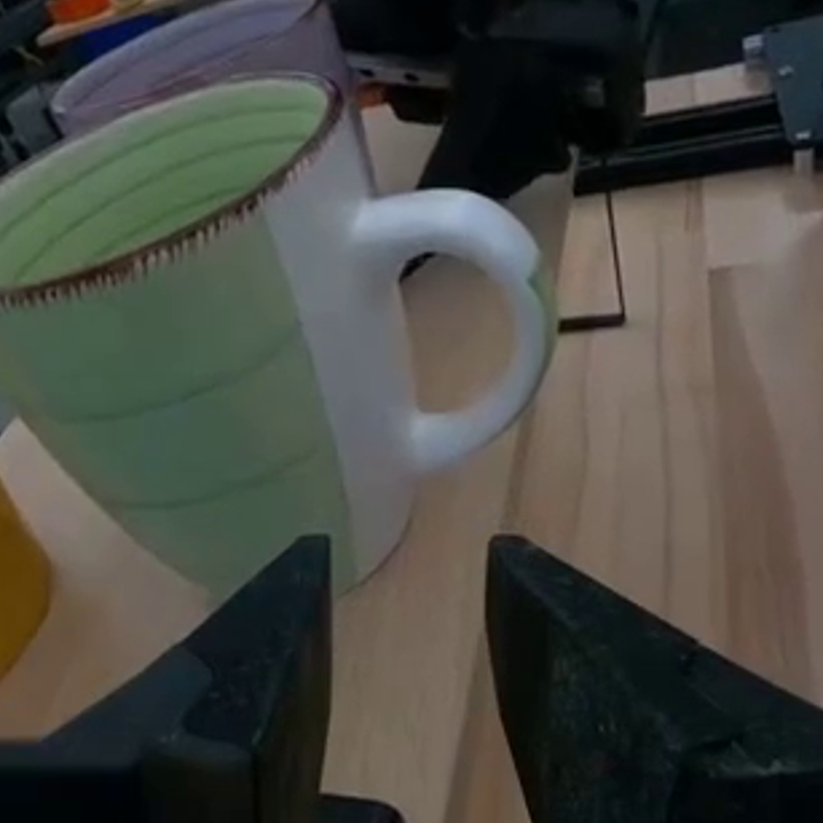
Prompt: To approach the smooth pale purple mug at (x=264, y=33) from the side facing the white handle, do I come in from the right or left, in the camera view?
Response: right

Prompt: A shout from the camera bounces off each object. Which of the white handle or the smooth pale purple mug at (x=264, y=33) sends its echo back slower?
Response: the smooth pale purple mug

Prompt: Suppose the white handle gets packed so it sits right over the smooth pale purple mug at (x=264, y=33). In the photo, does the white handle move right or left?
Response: left

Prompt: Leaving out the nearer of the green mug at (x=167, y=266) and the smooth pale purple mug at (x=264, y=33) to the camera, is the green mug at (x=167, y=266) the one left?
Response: no

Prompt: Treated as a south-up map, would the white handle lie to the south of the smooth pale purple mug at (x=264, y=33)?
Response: no

